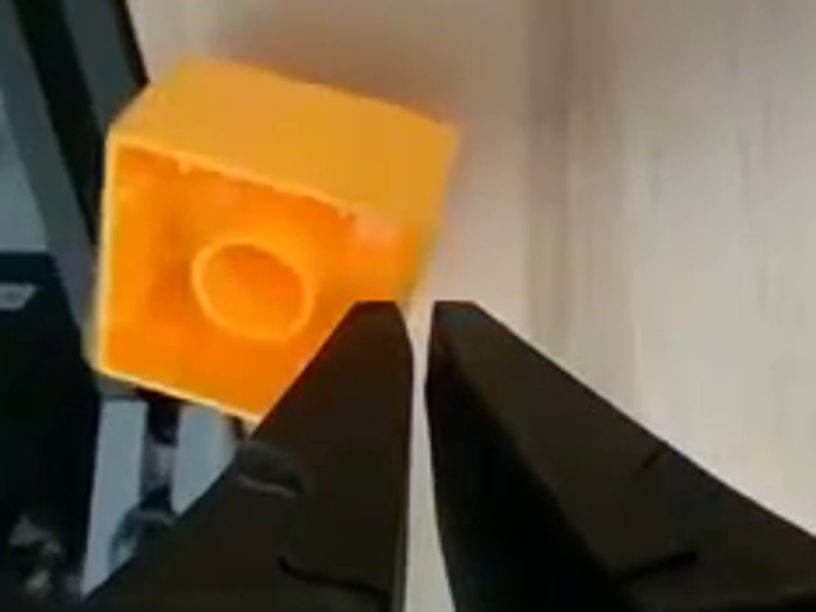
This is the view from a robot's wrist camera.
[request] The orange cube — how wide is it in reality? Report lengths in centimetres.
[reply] Roughly 3.3 centimeters.
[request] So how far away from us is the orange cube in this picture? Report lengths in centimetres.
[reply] The camera is 11.6 centimeters from the orange cube.
